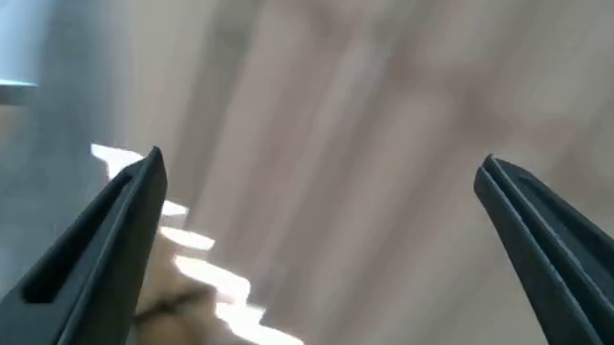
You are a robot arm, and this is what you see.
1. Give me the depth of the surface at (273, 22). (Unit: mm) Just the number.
965
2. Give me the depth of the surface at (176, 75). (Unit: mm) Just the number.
1150
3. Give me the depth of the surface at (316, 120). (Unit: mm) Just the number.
963
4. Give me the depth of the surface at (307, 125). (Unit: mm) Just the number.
981
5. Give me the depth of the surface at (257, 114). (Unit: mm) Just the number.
1040
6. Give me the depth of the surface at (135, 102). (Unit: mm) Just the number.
1289
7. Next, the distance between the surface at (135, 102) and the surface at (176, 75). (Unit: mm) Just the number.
225
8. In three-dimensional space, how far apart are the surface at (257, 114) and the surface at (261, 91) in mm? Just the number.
58
